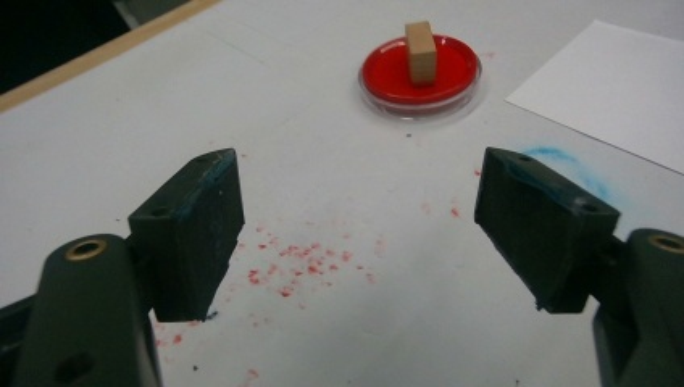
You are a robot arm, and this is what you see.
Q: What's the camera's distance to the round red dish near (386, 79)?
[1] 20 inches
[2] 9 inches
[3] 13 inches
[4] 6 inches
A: 2
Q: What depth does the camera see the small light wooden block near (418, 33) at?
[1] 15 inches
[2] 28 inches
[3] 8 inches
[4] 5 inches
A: 3
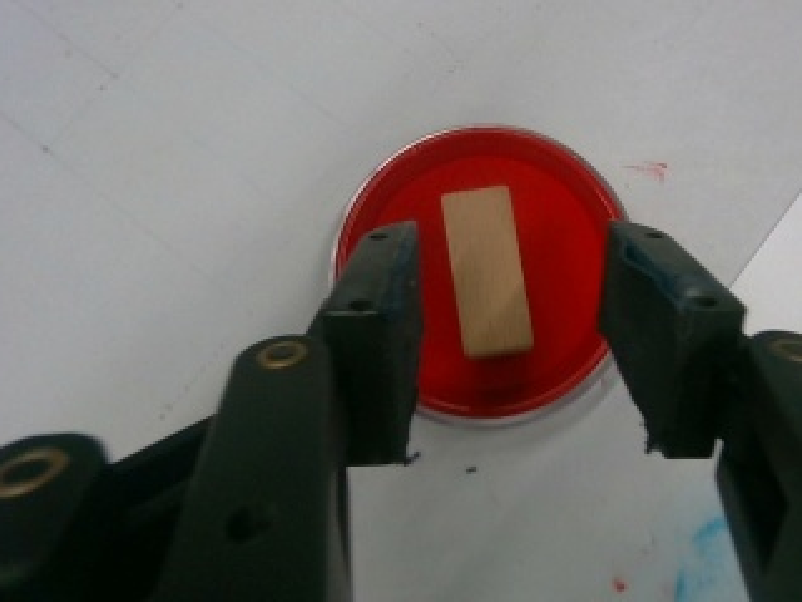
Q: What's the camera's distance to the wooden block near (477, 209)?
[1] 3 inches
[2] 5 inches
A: 2
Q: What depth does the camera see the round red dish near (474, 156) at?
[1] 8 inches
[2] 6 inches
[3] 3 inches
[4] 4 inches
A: 2
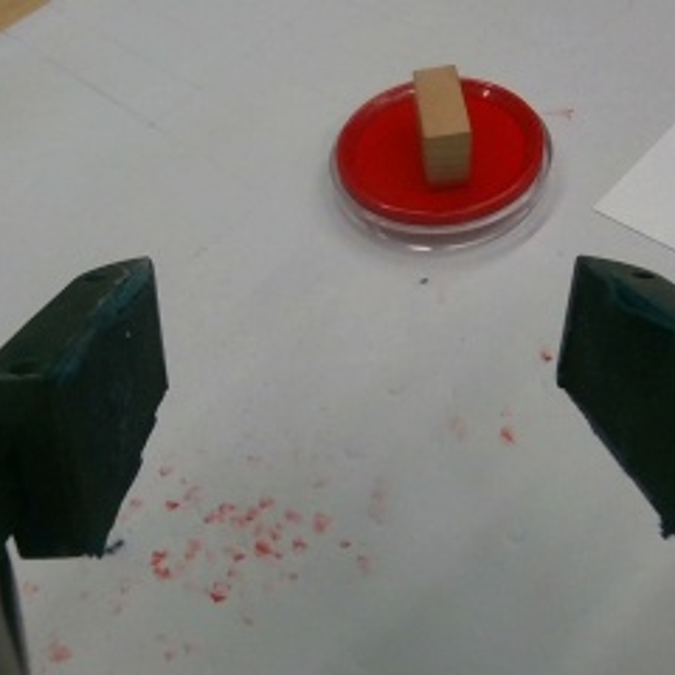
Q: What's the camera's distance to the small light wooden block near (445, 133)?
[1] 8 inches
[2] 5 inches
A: 1
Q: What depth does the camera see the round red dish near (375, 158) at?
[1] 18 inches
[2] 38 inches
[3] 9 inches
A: 3
